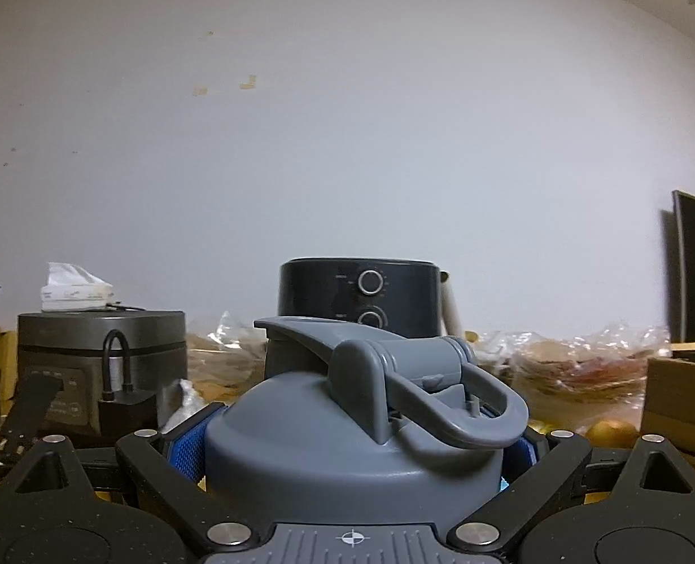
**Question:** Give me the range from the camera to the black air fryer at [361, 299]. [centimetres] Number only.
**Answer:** 58.5

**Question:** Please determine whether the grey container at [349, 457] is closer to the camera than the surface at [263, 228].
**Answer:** yes

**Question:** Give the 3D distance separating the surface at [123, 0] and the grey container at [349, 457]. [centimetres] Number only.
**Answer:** 161.3

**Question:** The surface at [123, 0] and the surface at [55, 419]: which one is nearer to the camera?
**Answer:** surface at [55, 419]

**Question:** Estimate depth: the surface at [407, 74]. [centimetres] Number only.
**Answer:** 113.1

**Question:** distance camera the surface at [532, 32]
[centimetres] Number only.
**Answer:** 120.6

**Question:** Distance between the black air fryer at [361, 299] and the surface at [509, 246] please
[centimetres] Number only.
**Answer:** 70.2

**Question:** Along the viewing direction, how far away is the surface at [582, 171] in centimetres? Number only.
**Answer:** 117.3

